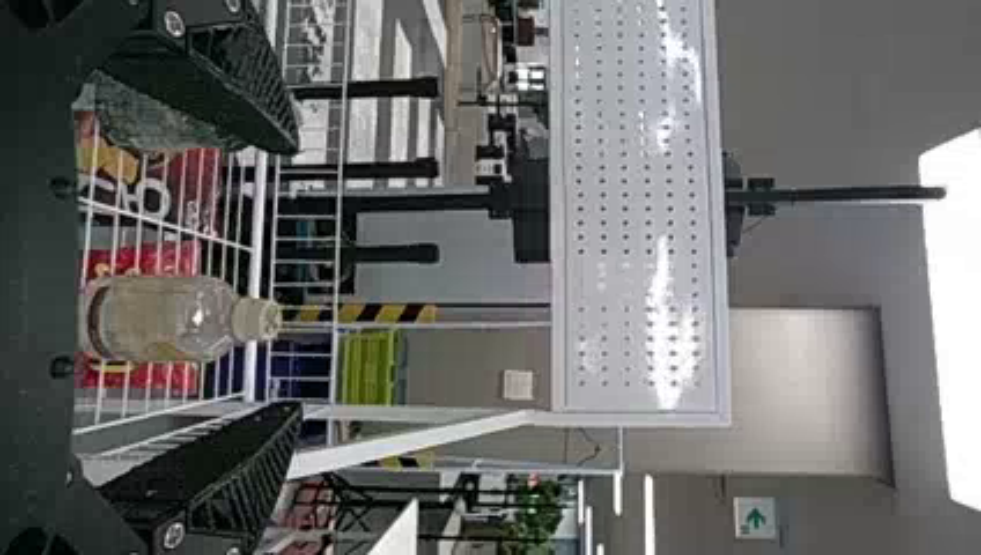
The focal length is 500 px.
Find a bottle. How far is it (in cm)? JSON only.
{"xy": [163, 317], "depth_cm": 33.5}
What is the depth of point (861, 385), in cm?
204.0
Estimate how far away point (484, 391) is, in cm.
217.2
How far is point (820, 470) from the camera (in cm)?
201.2
